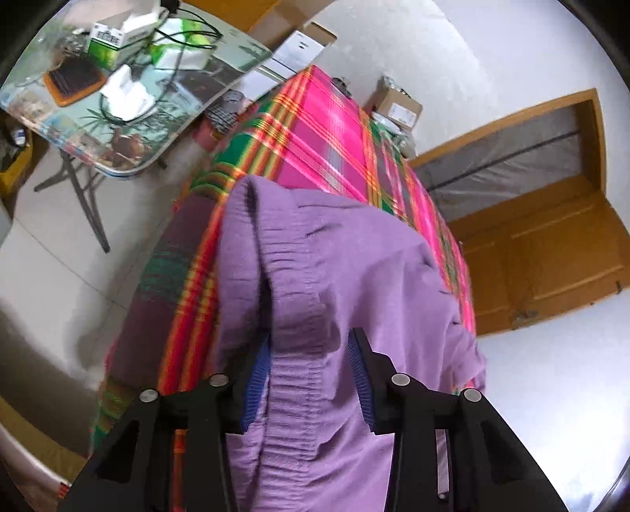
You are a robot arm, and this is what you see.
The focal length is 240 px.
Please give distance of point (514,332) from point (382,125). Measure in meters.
1.444
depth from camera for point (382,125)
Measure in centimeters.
89.6
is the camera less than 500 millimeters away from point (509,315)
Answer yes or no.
no
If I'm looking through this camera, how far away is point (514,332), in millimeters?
1130
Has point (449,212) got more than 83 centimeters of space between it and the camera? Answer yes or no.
yes
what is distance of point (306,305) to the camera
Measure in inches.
4.8
